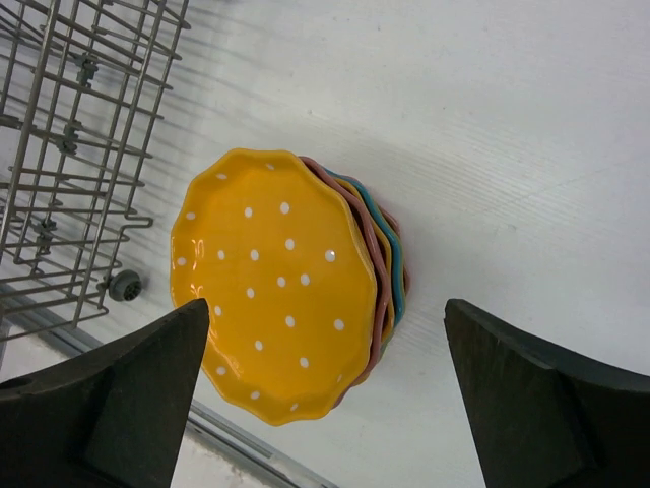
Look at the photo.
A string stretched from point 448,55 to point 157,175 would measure 0.311 m.
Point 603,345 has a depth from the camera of 0.309 m.
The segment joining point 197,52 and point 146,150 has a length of 0.116 m.
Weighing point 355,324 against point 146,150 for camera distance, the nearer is point 355,324.
